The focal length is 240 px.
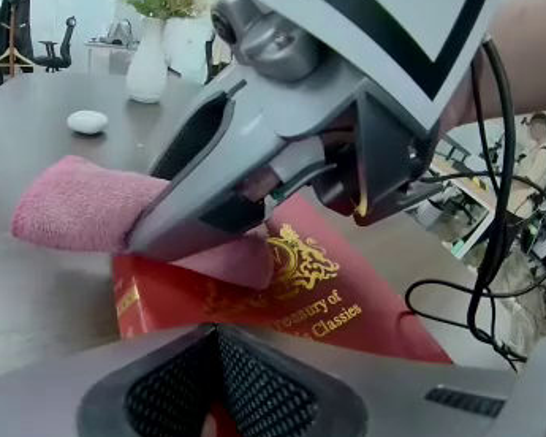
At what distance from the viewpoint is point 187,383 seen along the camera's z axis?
0.062 metres

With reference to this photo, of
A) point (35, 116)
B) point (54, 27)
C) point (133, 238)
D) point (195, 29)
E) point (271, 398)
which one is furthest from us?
point (195, 29)

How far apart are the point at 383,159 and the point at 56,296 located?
0.675 feet

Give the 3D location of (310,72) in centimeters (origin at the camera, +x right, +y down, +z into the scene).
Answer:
(1.7, -5.6, 8.4)

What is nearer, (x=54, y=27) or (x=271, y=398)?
(x=271, y=398)

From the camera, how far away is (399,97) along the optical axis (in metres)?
0.078

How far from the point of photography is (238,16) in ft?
0.311

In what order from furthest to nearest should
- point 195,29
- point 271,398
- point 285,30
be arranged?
point 195,29 → point 285,30 → point 271,398

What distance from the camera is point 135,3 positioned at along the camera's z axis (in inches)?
13.29

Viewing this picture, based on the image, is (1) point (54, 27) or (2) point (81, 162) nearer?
(2) point (81, 162)

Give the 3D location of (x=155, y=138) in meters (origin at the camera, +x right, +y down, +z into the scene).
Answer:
(-0.190, -0.134, 0.349)

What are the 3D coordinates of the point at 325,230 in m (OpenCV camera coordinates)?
(0.046, 0.011, 0.215)

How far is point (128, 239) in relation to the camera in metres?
0.117

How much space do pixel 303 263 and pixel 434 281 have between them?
257 millimetres

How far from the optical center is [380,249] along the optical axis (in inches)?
12.92

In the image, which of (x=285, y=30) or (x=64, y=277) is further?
(x=64, y=277)

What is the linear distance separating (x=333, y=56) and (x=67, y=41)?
468.1cm

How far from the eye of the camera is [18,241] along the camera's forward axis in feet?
0.406

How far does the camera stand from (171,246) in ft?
0.384

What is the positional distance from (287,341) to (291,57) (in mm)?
100

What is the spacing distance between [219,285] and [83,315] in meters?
0.093

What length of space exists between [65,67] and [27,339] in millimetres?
4622

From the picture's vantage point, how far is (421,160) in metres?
0.106
